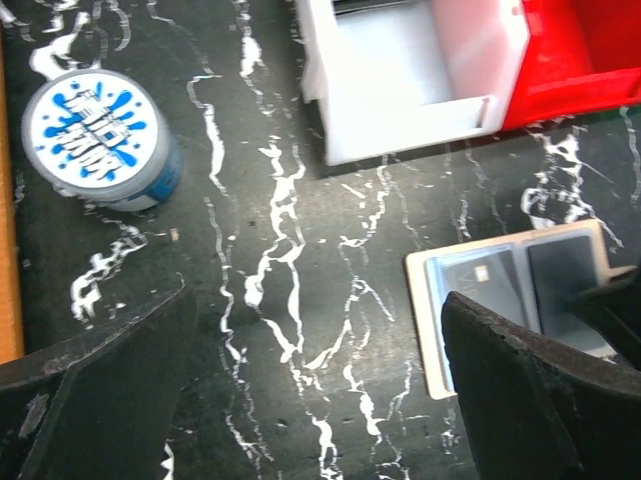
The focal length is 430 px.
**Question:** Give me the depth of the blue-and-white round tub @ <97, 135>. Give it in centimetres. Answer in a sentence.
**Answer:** The z-distance from the camera to the blue-and-white round tub @ <97, 135> is 21 cm.

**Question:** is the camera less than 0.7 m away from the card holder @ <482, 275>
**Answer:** Yep

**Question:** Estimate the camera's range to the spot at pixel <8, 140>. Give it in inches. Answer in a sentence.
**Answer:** The distance between the lens and the spot at pixel <8, 140> is 11 in.

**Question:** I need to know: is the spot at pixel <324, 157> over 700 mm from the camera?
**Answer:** Nope

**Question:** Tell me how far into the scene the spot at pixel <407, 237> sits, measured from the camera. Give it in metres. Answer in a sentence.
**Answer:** The distance from the camera to the spot at pixel <407, 237> is 0.31 m.

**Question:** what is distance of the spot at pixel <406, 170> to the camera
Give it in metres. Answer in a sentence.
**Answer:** In camera coordinates, the spot at pixel <406, 170> has a depth of 0.31 m.

